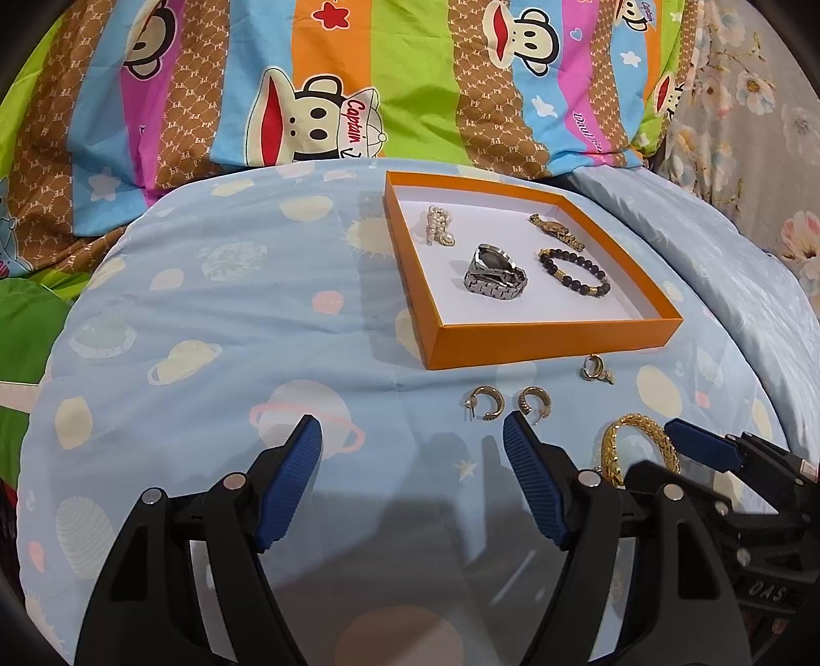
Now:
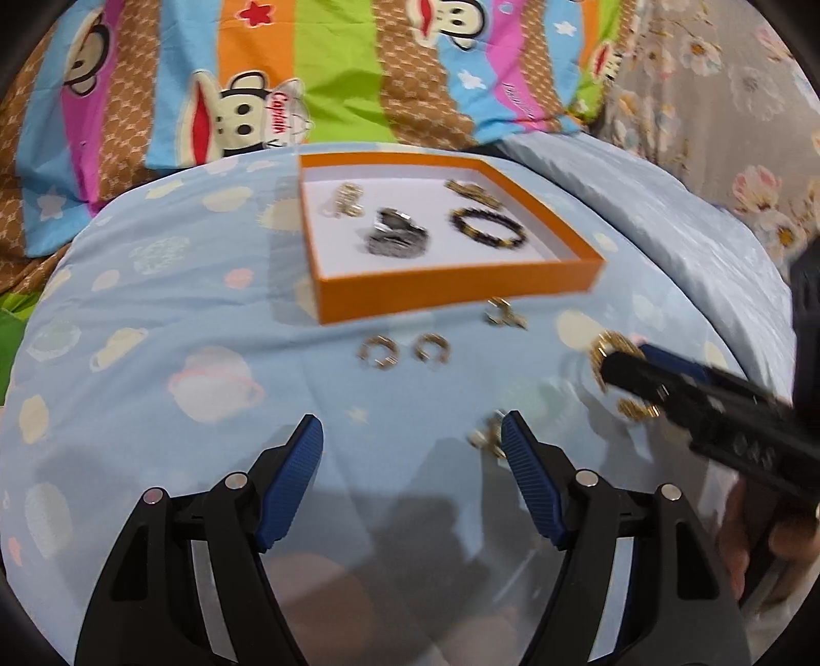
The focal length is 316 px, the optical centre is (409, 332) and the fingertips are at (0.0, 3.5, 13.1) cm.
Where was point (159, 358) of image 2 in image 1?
[237, 383]
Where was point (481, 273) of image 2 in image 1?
[581, 327]
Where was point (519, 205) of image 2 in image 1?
[600, 248]
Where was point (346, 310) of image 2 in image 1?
[455, 355]
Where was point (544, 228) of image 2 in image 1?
[624, 276]
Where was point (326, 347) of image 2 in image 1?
[430, 393]
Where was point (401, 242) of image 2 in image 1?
[499, 282]
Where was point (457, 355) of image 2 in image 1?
[555, 409]
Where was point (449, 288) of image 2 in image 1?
[551, 340]
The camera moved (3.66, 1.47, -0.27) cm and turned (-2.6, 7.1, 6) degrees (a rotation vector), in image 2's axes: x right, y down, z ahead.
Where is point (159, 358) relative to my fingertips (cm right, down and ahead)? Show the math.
In image 1: (237, 383)
Lens distortion: significant, but it mostly cancels in the depth
Corrected for the turn = (237, 383) rotated by (2.6, -7.1, -6) degrees = (190, 393)
Disparity in y = 393 - 358 = 35 px
Pixels from centre = 393 - 332 = 61 px
Depth = (focal length * move down - pixels from centre * move ahead) / disparity = (316 * 1.47 - 61 * (-0.27)) / 35 = (464.52 - (-16.47)) / 35 = 480.99 / 35 = 13.7 cm
Right of the camera ≈ -14.2 cm
Down from the camera ≈ 1.5 cm
From the fingertips = (right, down, depth) - fingertips = (-14.2, 1.5, 13.7) - (0.0, 3.5, 13.1) = (-14.2, -2.0, 0.6) cm
Between the fingers? no
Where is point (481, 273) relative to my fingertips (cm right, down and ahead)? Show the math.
In image 1: (581, 327)
Lens distortion: too large to triangulate
Estimated depth ≈ 17.1 cm
Right of the camera = (x - centre x) * depth / focal length = (481 - 409) * 17.1 / 316 = 3.9 cm
Down from the camera = (y - centre y) * depth / focal length = (273 - 332) * 17.1 / 316 = -3.2 cm
From the fingertips = (right, down, depth) - fingertips = (3.9, -3.2, 17.1) - (0.0, 3.5, 13.1) = (3.9, -6.7, 4.0) cm
Between the fingers? no
